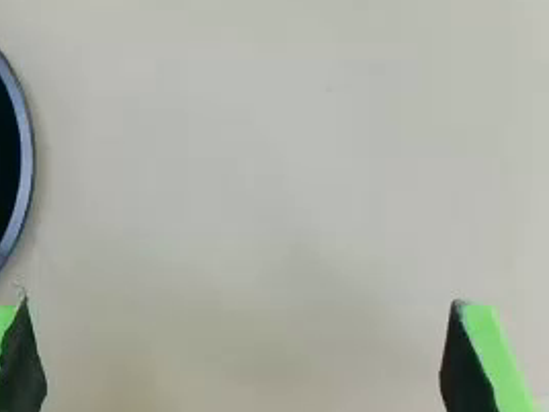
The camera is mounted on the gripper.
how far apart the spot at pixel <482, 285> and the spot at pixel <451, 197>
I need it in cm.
About 4 centimetres, straight-line.
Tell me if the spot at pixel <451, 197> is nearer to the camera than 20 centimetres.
Nope
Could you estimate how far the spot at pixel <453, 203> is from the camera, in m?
That's 0.27 metres.
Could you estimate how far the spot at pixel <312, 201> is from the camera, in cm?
Somewhere near 26 centimetres.
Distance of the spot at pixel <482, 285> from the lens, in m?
Somewhere near 0.27 metres.
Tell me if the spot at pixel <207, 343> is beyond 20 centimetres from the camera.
Yep
